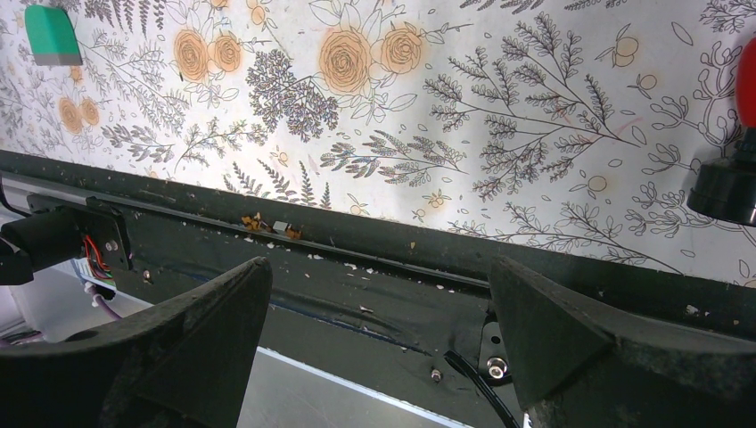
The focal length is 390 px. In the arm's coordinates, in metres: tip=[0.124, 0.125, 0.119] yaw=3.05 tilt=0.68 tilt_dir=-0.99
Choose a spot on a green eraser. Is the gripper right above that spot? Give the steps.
Green eraser: pixel (51, 35)
Where the gripper would land: (463, 188)
Gap right in the image ≈ -0.394 m
Gap up in the image ≈ 0.106 m
Image right, in the arm's axes = (cos(yaw), sin(yaw)) = (cos(3.05), sin(3.05)) = (-0.996, 0.091)
Image up, in the arm's axes = (-sin(yaw), cos(yaw)) = (-0.091, -0.996)
Move = gap right * image right + gap up * image up = -0.394 * (-0.996, 0.091) + 0.106 * (-0.091, -0.996) = (0.383, -0.141) m
New position = tip + move = (0.124, 0.125) + (0.383, -0.141) = (0.507, -0.016) m
Length of the move = sqrt(0.383^2 + (-0.141)^2) = 0.408 m
Lined up (within 0.02 m)? 0.408 >= 0.02, so no
